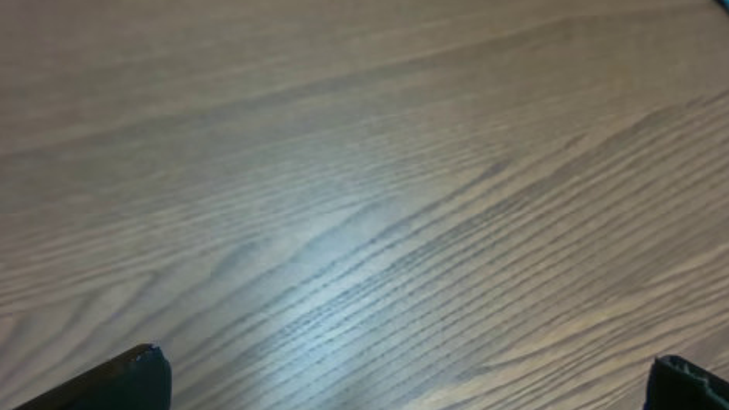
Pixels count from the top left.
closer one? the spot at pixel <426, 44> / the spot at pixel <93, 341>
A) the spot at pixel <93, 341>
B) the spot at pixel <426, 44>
A
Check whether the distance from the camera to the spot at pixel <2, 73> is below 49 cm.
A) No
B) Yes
B
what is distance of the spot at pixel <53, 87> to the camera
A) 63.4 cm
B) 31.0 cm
B
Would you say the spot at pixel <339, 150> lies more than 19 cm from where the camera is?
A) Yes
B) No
A
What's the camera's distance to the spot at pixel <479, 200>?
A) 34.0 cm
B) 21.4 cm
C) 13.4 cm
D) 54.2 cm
A
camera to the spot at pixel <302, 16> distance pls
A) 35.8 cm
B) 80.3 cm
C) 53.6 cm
A
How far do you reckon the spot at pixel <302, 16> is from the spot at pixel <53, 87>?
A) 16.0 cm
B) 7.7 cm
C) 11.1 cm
A
